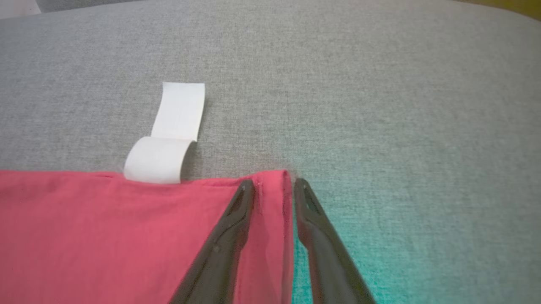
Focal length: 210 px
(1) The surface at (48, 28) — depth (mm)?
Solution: Its depth is about 150mm.
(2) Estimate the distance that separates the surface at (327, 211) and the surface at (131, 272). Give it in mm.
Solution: About 91mm apart.
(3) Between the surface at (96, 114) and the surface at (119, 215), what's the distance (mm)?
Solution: About 65mm apart.
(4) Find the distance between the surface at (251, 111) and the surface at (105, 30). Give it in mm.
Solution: About 132mm, straight-line.
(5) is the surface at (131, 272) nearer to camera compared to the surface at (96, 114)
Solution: yep
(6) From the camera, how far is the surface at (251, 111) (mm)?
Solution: 118mm from the camera.
